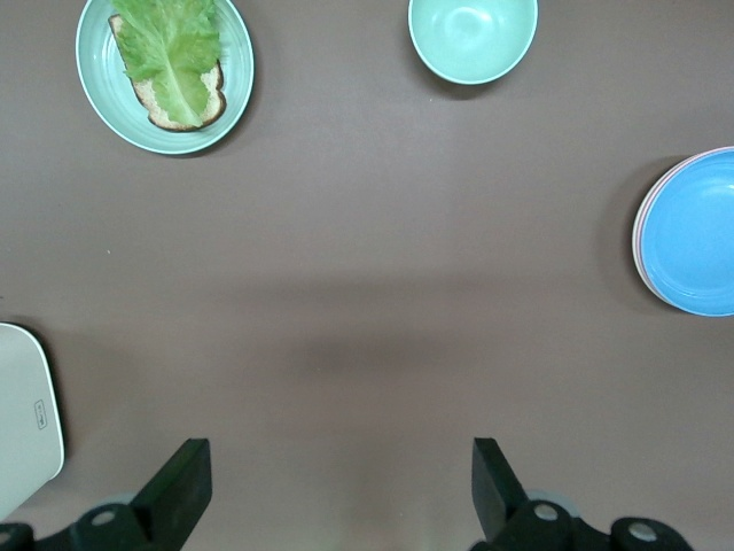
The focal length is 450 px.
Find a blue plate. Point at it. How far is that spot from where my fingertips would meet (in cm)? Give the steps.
Where the fingertips would meet: pixel (342, 448), depth ≈ 16.4 cm
Blue plate: pixel (686, 235), depth ≈ 54.1 cm
Forward = object depth - fingertip depth = 54.1 - 16.4 = 37.7 cm
Right of the fingertips ≈ 39.8 cm
Down from the fingertips ≈ -11.7 cm
Straight-line distance = √(forward² + right² + down²) = √(37.7² + 39.8² + (-11.7)²) = 56.1 cm
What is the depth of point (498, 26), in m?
0.501
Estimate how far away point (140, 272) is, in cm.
56.8
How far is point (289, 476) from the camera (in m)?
0.626
